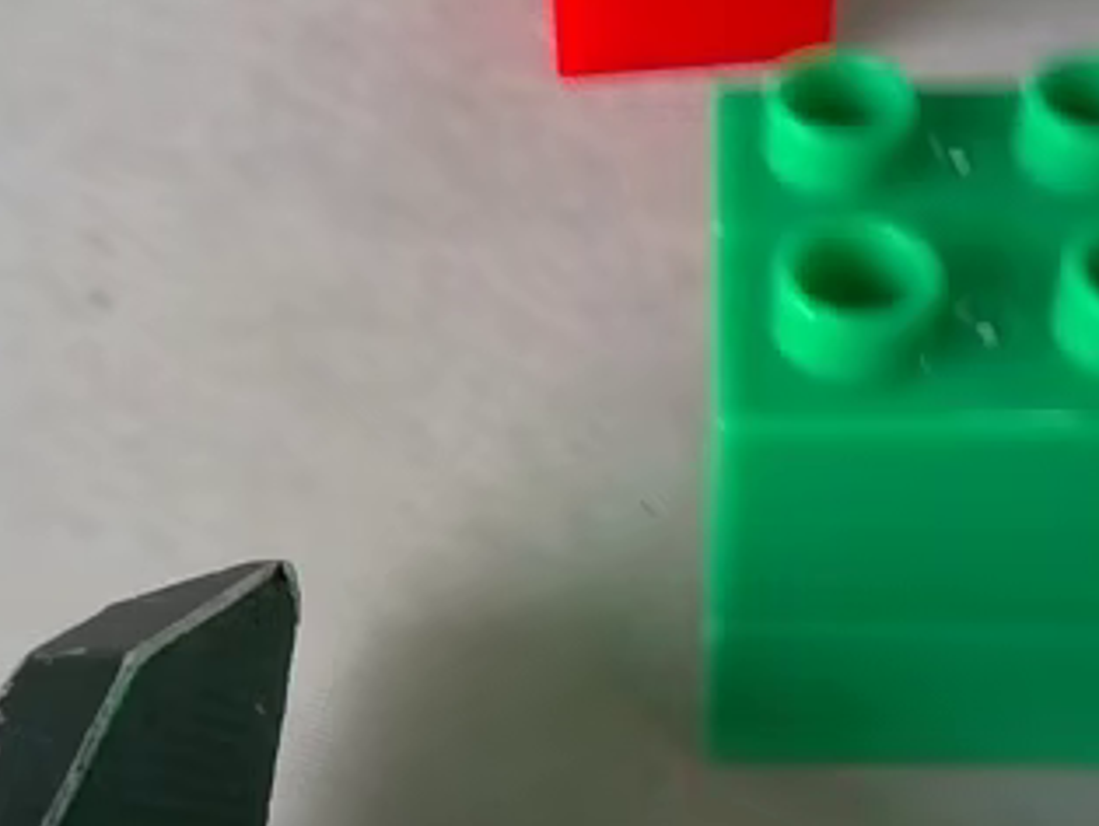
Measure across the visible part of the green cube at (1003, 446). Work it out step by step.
True size ~ 4.8 cm
Endpoints: (998, 752), (1009, 87)
Size in pixels = sqrt((1009 - 998)**2 + (752 - 87)**2) = 665 px
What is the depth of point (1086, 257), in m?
0.081
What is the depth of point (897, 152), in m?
0.090
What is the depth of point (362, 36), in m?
0.159
